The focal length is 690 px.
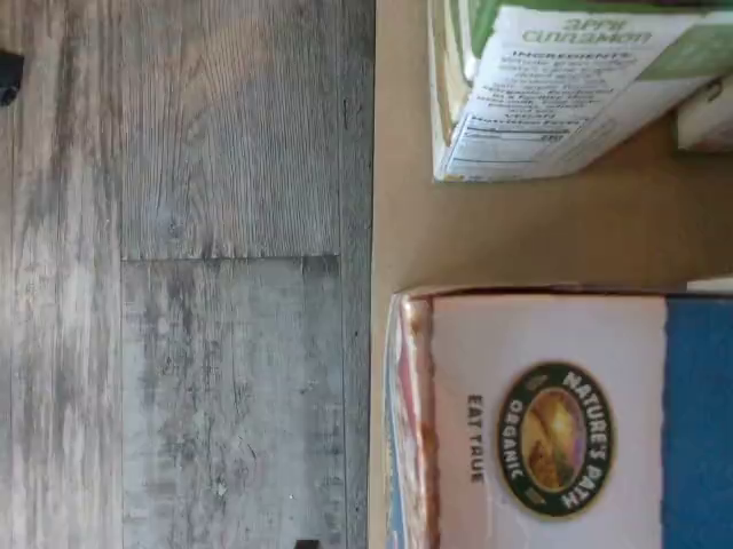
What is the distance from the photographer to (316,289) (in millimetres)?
409

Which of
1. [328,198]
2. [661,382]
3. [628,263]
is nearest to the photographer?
[661,382]

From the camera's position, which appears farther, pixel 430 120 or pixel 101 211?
pixel 101 211

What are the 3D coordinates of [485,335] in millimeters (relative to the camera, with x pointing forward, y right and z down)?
(125, 20, 9)

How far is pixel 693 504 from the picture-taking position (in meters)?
0.125

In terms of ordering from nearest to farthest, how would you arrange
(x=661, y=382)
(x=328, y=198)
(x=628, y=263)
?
(x=661, y=382) < (x=628, y=263) < (x=328, y=198)

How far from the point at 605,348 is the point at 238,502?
33.0cm

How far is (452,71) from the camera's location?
0.645 ft

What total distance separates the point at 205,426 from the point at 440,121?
249 millimetres

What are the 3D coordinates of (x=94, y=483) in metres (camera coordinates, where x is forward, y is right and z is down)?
(0.415, -0.168, 0.117)

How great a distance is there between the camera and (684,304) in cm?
12.4

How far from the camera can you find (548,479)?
0.416 ft

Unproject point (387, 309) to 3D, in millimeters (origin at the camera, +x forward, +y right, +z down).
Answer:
(327, 5, 11)

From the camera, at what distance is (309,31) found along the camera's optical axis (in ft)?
1.358

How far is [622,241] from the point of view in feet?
1.052

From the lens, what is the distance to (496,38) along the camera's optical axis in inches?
5.61

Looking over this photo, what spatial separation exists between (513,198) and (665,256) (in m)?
0.074

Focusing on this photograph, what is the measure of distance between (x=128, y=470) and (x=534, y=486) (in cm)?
34.4

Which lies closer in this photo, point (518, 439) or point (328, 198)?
point (518, 439)

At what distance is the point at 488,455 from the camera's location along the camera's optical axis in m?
0.127

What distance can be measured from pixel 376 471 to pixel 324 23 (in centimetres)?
26.1

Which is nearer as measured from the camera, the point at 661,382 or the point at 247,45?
the point at 661,382

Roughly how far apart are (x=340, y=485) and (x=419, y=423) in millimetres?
295
